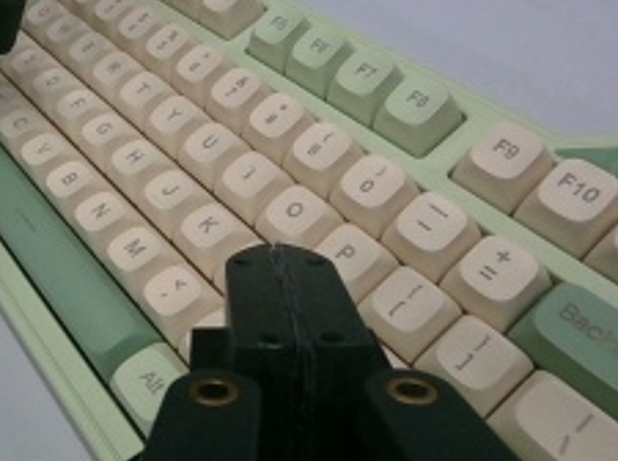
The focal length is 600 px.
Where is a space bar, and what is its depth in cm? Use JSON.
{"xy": [108, 325], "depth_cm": 15.3}
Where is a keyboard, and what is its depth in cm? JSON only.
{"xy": [190, 124], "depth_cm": 18.6}
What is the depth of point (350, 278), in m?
0.144
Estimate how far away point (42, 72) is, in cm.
22.1
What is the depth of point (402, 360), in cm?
13.5
